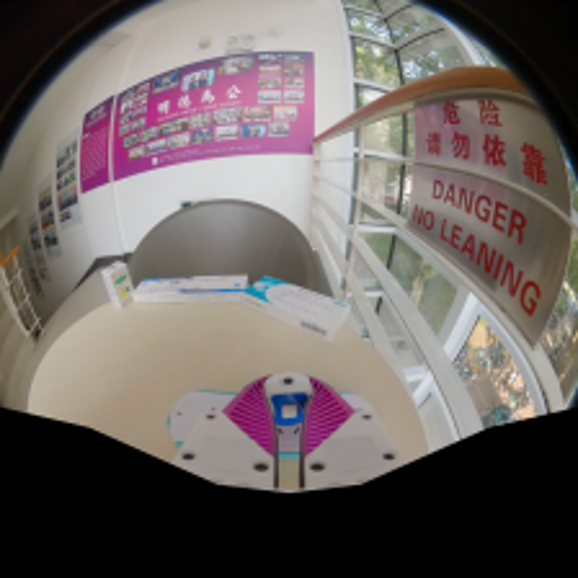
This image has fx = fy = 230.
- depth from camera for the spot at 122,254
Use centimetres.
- I'd say 224.2 cm.
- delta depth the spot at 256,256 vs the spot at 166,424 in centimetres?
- It's 79.7 cm deeper.
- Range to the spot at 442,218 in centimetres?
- I'd say 32.4 cm.
